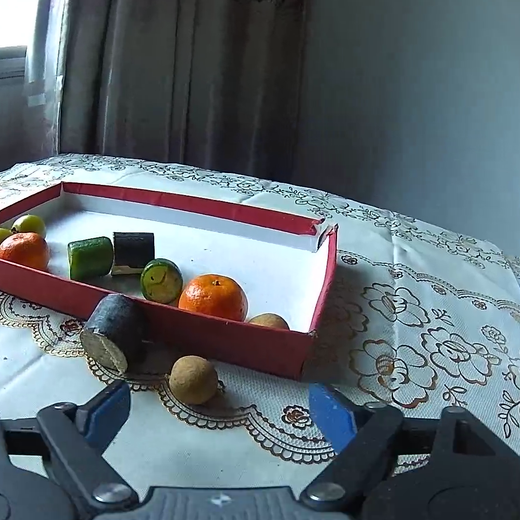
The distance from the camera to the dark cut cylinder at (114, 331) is 18.9 centimeters.
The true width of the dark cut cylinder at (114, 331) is 3.6 centimeters.
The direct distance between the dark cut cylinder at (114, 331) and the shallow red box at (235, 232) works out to 21.1 centimeters.
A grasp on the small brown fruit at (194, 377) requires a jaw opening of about 2.5 centimeters.
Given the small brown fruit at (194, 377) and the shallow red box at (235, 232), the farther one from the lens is the shallow red box.
